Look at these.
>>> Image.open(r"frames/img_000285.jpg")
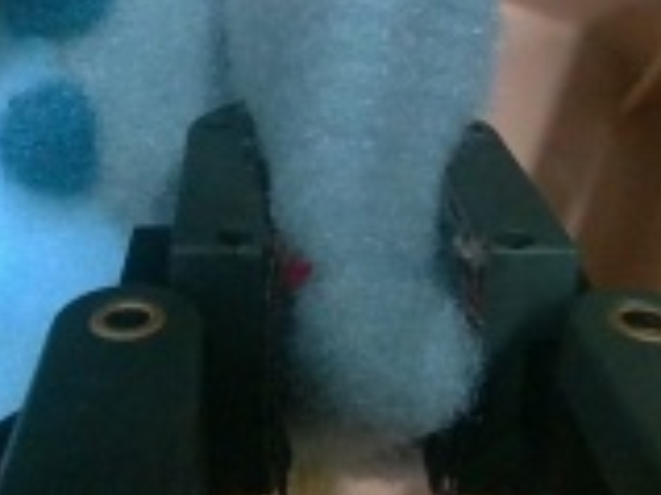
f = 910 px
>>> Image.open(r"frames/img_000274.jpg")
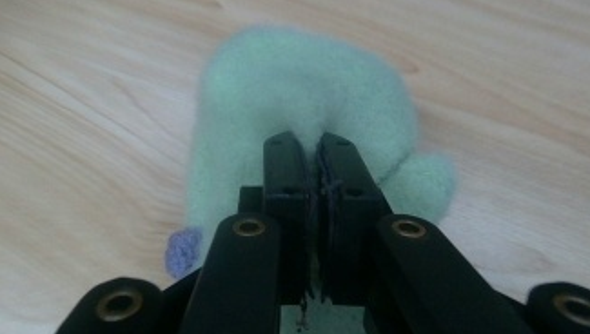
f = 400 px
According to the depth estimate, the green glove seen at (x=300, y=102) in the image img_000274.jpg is 3.6 inches from the camera.
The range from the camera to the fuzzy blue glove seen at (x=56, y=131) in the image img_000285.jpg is 3.8 inches.
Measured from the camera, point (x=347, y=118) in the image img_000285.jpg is 3.4 inches away.
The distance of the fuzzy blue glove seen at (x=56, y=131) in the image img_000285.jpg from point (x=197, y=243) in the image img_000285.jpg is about 1.2 inches.
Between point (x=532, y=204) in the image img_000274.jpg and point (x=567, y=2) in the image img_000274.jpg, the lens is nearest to point (x=532, y=204) in the image img_000274.jpg.
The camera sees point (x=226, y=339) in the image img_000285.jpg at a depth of 3.0 inches.
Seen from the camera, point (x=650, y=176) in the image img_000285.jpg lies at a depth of 6.7 inches.
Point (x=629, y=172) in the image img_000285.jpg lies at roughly 6.7 inches from the camera.
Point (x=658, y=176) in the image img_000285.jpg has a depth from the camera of 6.7 inches.
